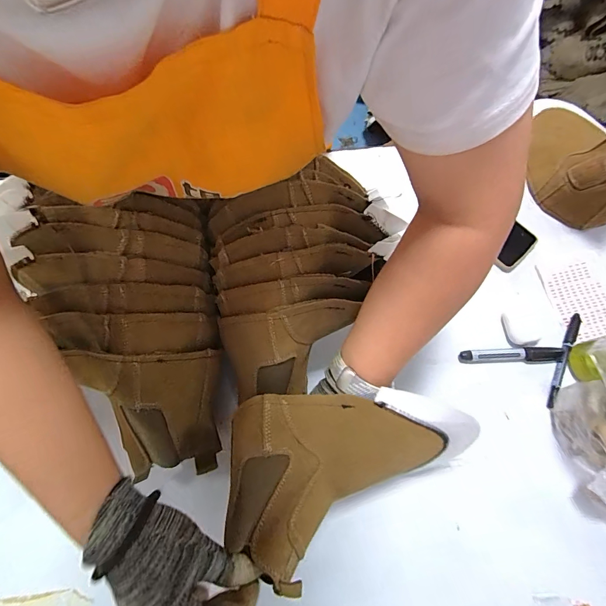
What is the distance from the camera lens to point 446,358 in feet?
1.597

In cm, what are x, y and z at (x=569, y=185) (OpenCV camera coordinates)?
(39.4, -17.3, 52.1)

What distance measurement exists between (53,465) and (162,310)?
157 mm

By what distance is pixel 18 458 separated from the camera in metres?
0.241

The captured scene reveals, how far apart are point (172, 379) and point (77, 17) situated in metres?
0.288

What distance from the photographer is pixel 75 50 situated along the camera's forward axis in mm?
165

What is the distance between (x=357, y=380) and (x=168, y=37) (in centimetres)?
29.3

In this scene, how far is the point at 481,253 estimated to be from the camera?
28.0 cm

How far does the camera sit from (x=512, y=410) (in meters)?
0.471

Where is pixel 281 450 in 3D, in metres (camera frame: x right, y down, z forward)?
(-0.020, 0.135, 0.324)

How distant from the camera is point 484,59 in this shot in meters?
0.184

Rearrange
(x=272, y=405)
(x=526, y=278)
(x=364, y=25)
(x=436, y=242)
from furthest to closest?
(x=526, y=278)
(x=272, y=405)
(x=436, y=242)
(x=364, y=25)

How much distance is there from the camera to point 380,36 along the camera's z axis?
0.181m

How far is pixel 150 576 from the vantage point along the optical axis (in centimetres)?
24.3

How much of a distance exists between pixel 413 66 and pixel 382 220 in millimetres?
222

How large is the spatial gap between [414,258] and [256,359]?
7.33 inches

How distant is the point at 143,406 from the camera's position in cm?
34.8

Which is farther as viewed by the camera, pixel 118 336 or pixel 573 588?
pixel 573 588

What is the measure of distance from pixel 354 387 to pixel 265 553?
0.159 m

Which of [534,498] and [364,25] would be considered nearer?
[364,25]

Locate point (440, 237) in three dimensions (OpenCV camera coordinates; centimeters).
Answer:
(10.7, -5.1, 27.5)

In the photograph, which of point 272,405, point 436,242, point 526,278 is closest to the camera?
point 436,242

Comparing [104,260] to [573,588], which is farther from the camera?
[573,588]
